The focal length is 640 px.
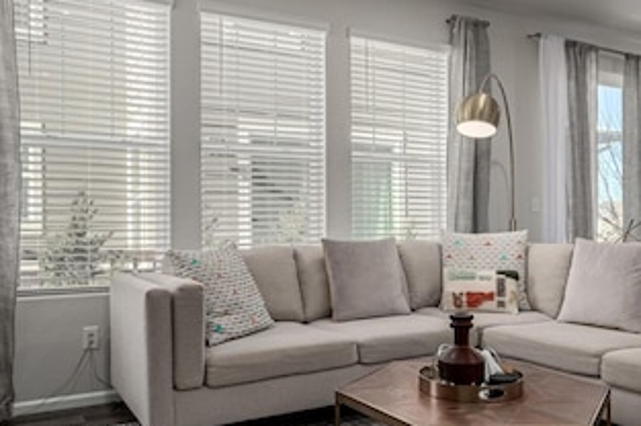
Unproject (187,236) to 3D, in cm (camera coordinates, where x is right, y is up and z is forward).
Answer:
(-80, -14, 388)

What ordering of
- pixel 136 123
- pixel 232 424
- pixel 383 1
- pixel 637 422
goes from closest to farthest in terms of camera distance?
pixel 637 422
pixel 232 424
pixel 136 123
pixel 383 1

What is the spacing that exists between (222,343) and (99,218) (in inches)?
46.2

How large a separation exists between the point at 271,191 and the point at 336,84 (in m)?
0.89

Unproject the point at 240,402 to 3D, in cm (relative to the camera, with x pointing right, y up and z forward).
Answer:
(-35, -84, 287)

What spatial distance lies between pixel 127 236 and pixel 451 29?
2.83m

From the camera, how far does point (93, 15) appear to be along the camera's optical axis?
12.0ft

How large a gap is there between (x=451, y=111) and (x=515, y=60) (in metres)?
0.90

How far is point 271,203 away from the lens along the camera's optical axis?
4183mm

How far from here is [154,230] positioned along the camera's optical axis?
3.81 m

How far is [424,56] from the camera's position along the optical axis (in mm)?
4799

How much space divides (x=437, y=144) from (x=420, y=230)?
67 cm

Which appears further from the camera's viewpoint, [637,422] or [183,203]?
[183,203]

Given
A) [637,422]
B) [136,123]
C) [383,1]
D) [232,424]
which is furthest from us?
[383,1]

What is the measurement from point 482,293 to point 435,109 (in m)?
1.64

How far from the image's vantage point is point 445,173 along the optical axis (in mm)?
4840

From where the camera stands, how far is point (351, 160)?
4.46 m

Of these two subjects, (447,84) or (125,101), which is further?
(447,84)

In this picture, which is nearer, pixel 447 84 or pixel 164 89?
pixel 164 89

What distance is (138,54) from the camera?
3.79 meters

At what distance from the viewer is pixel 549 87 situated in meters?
5.29

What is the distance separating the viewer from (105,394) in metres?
3.63

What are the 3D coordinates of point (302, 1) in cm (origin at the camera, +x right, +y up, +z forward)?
(-12, 142, 427)
